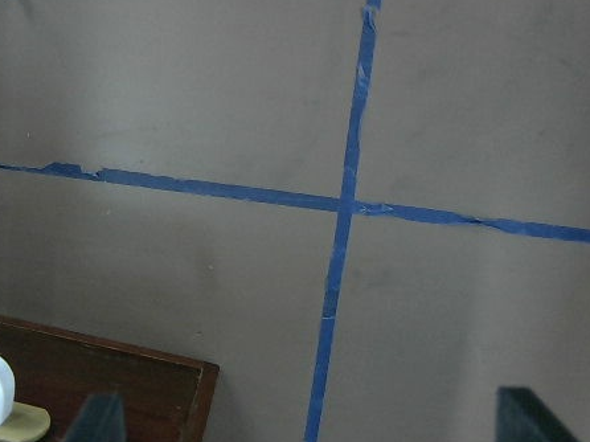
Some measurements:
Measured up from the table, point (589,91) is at 0.0 centimeters.
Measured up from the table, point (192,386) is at 3.7 centimeters.
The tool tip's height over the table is 27.3 centimeters.
